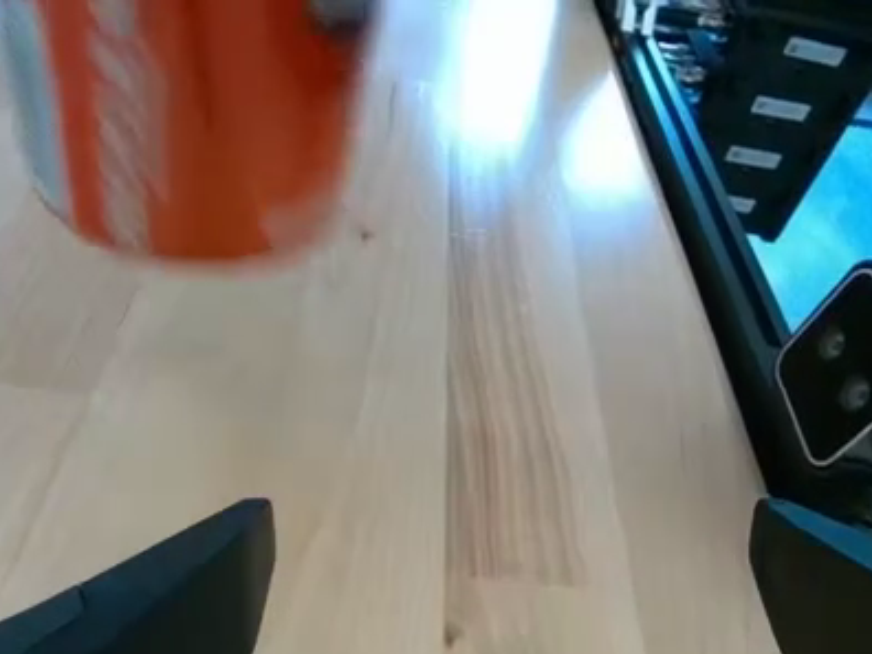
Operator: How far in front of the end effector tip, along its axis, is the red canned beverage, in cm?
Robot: 3.9
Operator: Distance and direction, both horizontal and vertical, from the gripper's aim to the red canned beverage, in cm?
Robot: 5.5 left, 6.3 up
